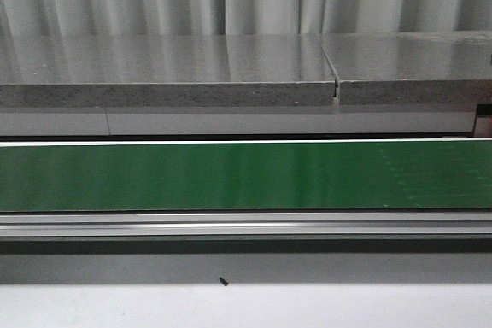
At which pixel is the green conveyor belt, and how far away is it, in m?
(489, 173), 0.388 m
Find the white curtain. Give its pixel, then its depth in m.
(32, 3), 1.271 m
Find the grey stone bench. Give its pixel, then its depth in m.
(390, 83), 0.634 m
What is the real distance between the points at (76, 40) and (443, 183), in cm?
124.8
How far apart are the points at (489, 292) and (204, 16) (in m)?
1.124
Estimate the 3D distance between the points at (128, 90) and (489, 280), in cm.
55.2
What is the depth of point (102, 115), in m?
0.694
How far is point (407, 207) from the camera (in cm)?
33.7
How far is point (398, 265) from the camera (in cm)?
38.1
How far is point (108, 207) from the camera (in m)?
0.346
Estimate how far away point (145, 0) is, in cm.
130.1
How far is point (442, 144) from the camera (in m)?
0.456
